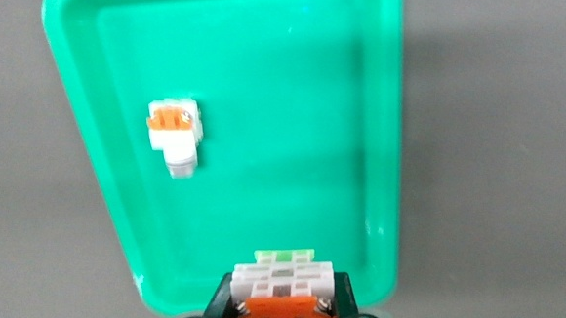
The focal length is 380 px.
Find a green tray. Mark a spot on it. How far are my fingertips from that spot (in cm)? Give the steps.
Where the fingertips would meet: pixel (287, 310), depth ≈ 16.4 cm
Green tray: pixel (283, 43), depth ≈ 30.8 cm
Forward = object depth - fingertip depth = 30.8 - 16.4 = 14.4 cm
Right of the fingertips ≈ -1.2 cm
Down from the fingertips ≈ -16.3 cm
Distance = sqrt(forward^2 + right^2 + down^2) = sqrt(14.4^2 + (-1.2)^2 + (-16.3)^2) = 21.8 cm
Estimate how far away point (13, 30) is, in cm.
30.6
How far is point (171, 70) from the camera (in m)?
0.318
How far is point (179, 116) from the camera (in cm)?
30.9
